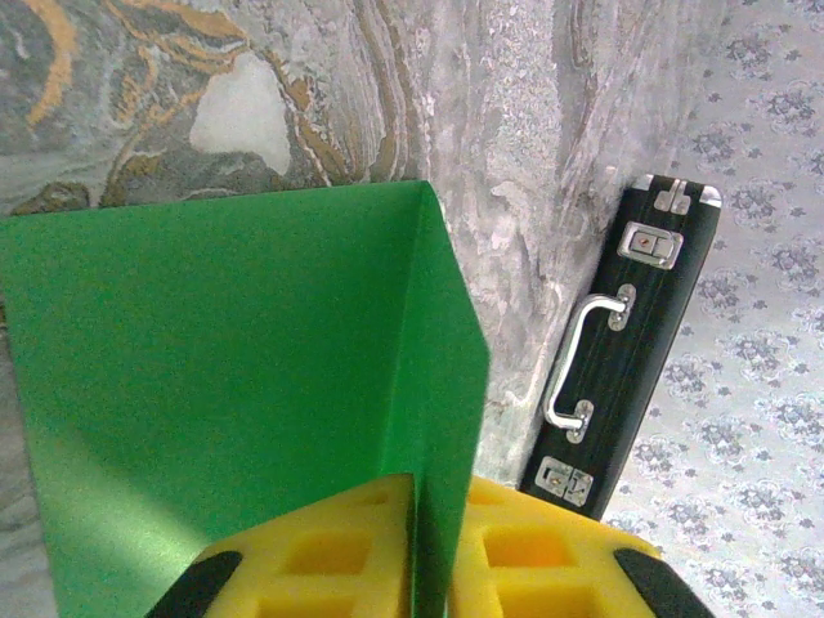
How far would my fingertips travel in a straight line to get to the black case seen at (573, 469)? 34.6 cm, roughly.
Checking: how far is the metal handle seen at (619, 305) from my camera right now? The camera is 36.8 cm from the metal handle seen at (619, 305).
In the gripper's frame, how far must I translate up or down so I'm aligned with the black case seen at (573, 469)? The gripper's vertical error to the black case seen at (573, 469), expressed in its own frame, is 21.7 cm down.
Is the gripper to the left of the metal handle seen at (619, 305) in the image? yep
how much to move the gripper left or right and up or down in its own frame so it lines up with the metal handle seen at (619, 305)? The sideways and vertical offset from the gripper's axis to the metal handle seen at (619, 305) is 14.3 cm to the right and 8.4 cm down.
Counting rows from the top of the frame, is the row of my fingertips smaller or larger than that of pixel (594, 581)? The row number is smaller for the fingertips.
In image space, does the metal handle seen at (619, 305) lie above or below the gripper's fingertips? In the 2D image, the metal handle seen at (619, 305) is above the gripper's fingertips.
